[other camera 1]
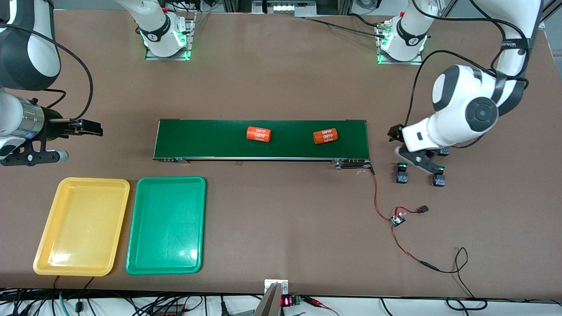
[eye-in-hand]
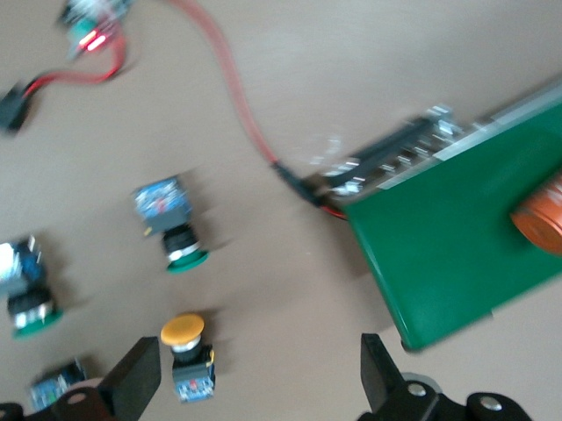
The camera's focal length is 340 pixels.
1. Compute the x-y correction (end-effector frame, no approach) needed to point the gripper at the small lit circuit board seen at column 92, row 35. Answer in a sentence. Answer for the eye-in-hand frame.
Correction is 5.3 inches to the left and 7.5 inches up.
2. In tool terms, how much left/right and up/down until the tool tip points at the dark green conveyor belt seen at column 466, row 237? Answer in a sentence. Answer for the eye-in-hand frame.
It needs 6.2 inches to the right and 1.3 inches up.
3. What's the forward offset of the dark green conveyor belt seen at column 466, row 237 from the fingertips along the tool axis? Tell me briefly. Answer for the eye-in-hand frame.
4.4 inches.
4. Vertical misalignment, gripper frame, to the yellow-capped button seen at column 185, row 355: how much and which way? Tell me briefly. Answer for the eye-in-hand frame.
Roughly 3.1 inches down.
